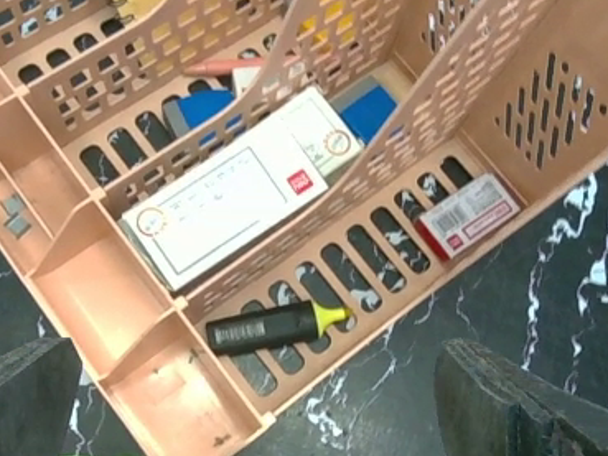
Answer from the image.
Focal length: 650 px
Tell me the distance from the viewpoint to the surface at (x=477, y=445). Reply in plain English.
Looking through the camera, the surface at (x=477, y=445) is about 0.120 m away.

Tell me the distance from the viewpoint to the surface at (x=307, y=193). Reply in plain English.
Looking through the camera, the surface at (x=307, y=193) is about 0.387 m away.

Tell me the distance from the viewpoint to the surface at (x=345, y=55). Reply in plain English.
Looking through the camera, the surface at (x=345, y=55) is about 0.447 m away.

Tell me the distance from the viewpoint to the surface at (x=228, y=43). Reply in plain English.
Looking through the camera, the surface at (x=228, y=43) is about 0.500 m away.

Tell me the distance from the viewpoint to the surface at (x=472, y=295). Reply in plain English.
Looking through the camera, the surface at (x=472, y=295) is about 0.476 m away.

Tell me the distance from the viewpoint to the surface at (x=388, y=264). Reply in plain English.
Looking through the camera, the surface at (x=388, y=264) is about 0.473 m away.

